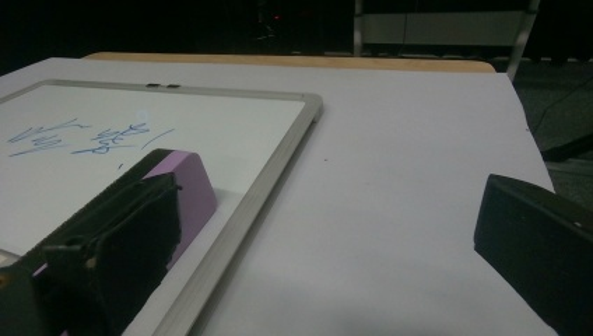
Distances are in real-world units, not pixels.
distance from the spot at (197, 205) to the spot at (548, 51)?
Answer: 220.3 centimetres.
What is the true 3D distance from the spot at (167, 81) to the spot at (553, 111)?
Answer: 169.1 centimetres.
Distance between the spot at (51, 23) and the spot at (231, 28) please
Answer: 76.6 centimetres.
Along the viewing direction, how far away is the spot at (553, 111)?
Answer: 140.3 centimetres.
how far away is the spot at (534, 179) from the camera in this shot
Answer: 21.5 centimetres.
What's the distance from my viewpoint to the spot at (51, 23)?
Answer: 84.8 centimetres.
